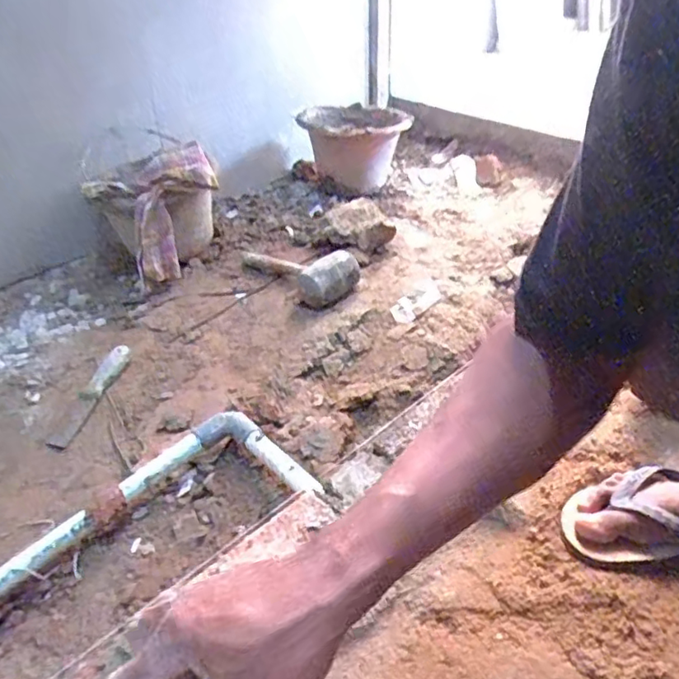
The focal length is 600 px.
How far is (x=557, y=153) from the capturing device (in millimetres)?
1390

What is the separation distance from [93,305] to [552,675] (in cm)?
91.5

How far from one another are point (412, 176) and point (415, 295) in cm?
57.3

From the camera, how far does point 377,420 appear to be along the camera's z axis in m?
0.813

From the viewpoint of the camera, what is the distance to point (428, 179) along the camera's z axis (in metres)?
1.475

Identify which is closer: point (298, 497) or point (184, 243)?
point (298, 497)

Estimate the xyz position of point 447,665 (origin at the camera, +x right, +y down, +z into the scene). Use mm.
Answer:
(97, 290, 532)

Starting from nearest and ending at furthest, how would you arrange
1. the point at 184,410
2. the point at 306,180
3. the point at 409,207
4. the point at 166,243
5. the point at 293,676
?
the point at 293,676, the point at 184,410, the point at 166,243, the point at 409,207, the point at 306,180

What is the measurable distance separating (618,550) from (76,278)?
102.4 centimetres

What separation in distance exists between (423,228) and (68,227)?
2.220 ft

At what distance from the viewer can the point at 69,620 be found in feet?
2.105

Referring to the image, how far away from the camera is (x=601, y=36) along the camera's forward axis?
2139 millimetres

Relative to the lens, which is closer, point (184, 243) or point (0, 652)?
point (0, 652)

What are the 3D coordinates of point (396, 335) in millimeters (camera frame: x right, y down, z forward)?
(90, -6, 939)

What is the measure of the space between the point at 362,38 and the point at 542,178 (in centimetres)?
96.5

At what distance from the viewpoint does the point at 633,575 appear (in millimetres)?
580

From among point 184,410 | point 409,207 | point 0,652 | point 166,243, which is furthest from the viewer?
point 409,207

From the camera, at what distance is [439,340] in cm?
91.7

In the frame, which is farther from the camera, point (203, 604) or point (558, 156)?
point (558, 156)

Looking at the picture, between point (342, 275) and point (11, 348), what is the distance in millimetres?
568

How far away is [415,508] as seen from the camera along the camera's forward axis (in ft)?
1.078

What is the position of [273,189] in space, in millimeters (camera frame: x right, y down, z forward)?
(-166, -374, 1493)

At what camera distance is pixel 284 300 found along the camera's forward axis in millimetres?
1051
